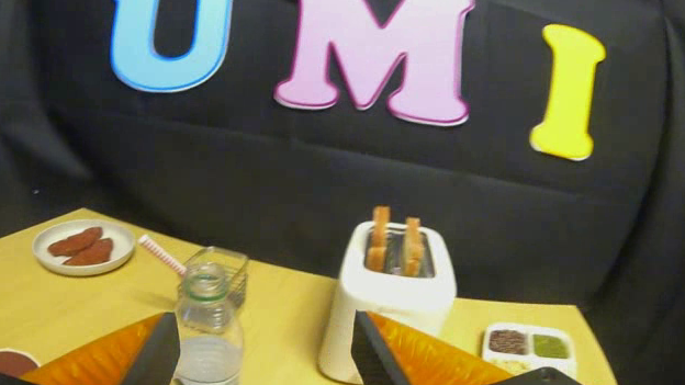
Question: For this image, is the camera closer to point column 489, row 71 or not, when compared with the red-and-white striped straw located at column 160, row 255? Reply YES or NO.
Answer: NO

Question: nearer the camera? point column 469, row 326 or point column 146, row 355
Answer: point column 146, row 355

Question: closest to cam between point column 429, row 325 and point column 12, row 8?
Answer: point column 429, row 325

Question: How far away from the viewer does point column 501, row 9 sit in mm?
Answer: 544mm

